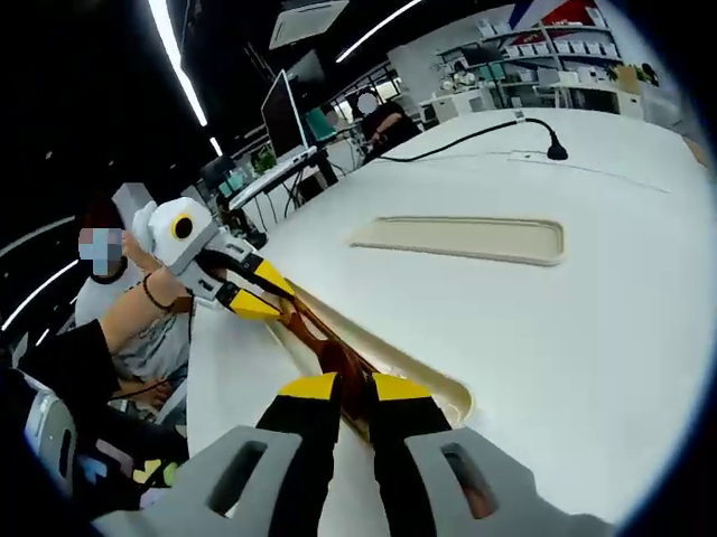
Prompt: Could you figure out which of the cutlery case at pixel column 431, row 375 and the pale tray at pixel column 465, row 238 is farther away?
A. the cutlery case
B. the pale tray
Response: B.

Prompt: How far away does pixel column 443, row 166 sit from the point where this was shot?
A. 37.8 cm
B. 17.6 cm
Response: A.

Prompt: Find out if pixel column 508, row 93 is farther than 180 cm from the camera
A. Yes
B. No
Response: A.

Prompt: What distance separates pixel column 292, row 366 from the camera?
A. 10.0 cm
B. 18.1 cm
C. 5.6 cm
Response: B.

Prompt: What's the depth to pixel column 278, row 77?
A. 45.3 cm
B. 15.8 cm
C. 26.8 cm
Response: A.

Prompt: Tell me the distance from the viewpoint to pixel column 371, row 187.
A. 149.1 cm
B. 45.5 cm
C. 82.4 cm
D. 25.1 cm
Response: B.

